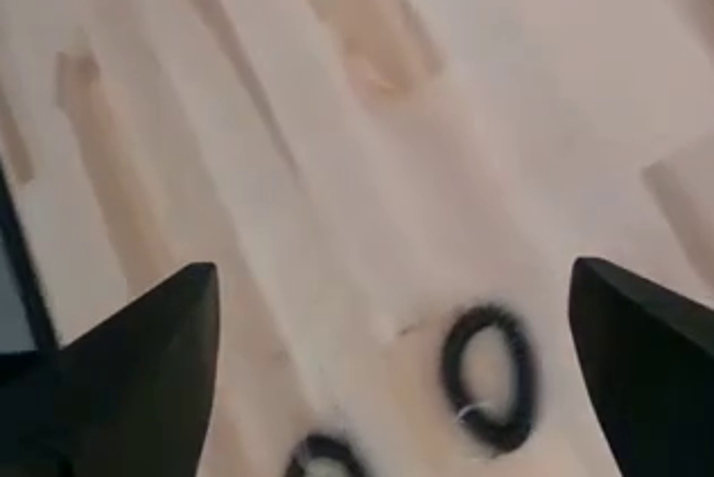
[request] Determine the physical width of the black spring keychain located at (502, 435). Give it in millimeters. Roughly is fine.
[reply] 39 mm
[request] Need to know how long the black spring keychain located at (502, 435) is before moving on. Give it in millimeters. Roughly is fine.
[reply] 58 mm
